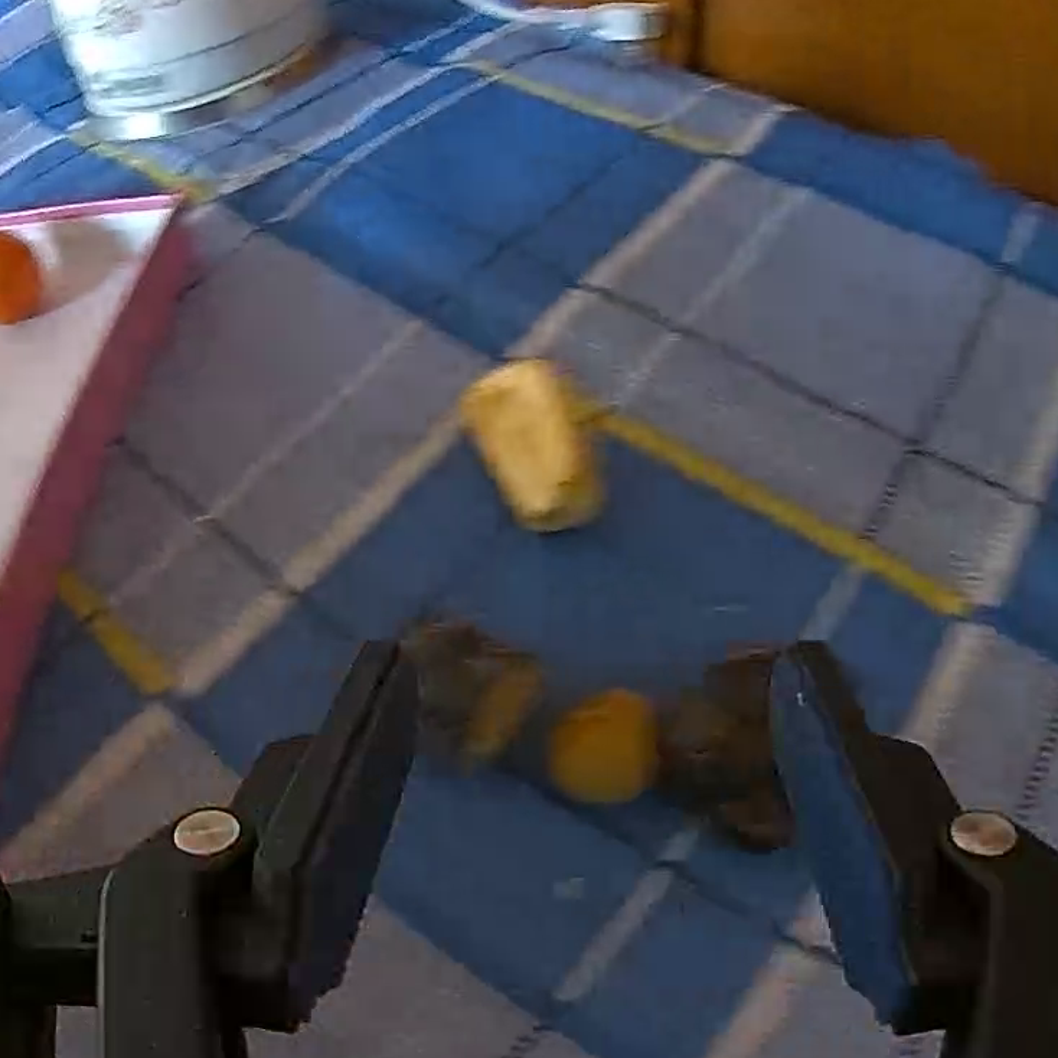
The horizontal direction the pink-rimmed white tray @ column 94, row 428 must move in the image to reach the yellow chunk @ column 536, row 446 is right.
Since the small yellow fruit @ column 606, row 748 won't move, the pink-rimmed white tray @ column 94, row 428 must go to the right in the image to meet it.
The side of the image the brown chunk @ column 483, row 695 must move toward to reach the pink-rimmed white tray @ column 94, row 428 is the left.
